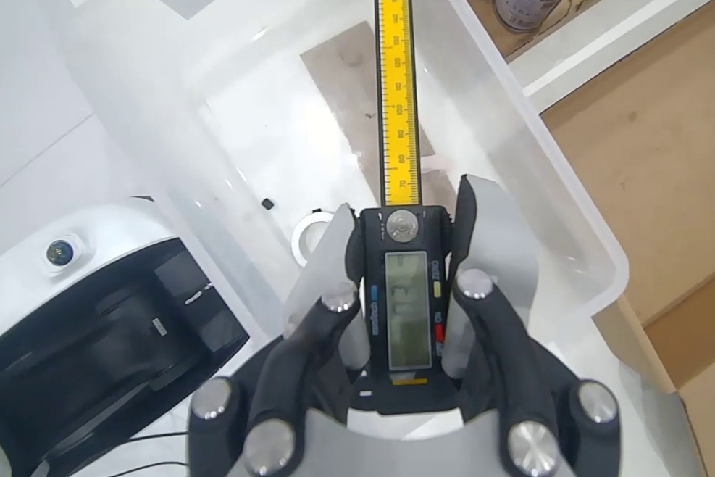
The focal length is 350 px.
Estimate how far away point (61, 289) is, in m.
0.620
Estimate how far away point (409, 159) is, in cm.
12.8
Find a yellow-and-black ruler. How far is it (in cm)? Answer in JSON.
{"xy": [398, 117], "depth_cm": 13.0}
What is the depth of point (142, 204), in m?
0.696
